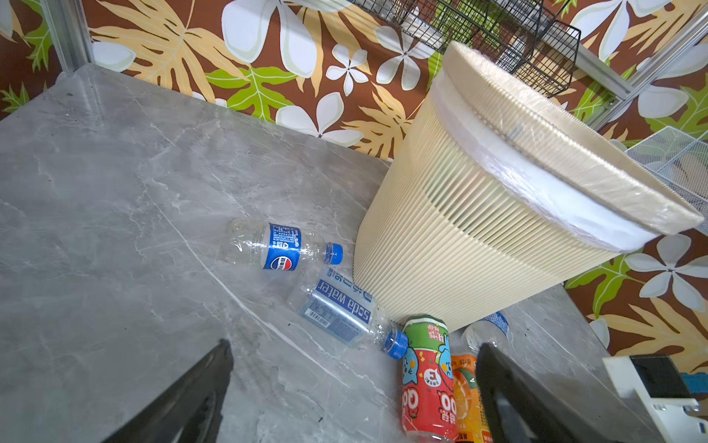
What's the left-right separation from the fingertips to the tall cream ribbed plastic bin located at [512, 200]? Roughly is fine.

Right: 13 cm

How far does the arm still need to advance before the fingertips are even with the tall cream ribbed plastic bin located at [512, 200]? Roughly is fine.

12 cm

